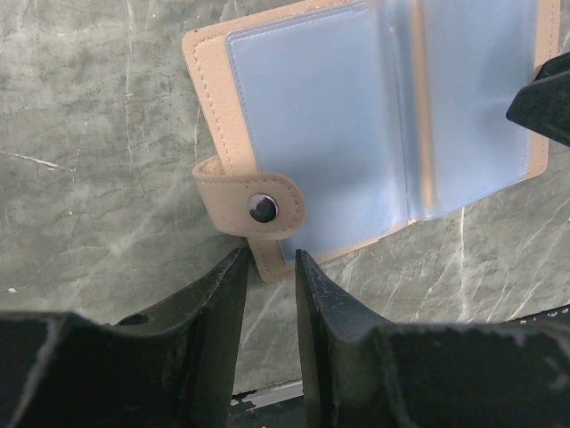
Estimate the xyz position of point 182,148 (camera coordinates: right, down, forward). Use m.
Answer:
(-0.038, -0.025, 0.129)

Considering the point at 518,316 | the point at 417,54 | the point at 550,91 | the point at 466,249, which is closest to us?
the point at 550,91

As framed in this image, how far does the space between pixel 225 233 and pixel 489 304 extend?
0.177 meters

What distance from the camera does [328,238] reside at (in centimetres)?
15.9

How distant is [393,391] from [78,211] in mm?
126

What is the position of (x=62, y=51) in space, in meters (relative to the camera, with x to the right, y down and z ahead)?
(-0.069, -0.051, 0.108)

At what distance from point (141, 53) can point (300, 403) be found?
0.620 ft

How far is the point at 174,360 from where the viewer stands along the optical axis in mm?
62

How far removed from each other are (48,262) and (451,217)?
18.4 centimetres

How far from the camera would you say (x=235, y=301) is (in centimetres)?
12.4

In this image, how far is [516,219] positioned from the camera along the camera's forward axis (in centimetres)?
19.8

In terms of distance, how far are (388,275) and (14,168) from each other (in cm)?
16.7

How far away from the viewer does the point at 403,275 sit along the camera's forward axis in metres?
0.187

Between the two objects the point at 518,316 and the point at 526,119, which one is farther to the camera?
the point at 518,316

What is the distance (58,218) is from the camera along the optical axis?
124 millimetres

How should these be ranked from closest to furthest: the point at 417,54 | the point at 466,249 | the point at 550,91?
the point at 550,91, the point at 417,54, the point at 466,249

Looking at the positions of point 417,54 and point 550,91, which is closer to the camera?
point 550,91

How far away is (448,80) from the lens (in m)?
0.147

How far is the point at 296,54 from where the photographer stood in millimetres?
128

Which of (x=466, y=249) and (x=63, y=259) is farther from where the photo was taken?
(x=466, y=249)

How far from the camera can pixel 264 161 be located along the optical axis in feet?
0.449

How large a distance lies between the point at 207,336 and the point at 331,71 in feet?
0.343

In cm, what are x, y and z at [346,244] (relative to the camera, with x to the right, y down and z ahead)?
(3.0, 1.3, 16.4)
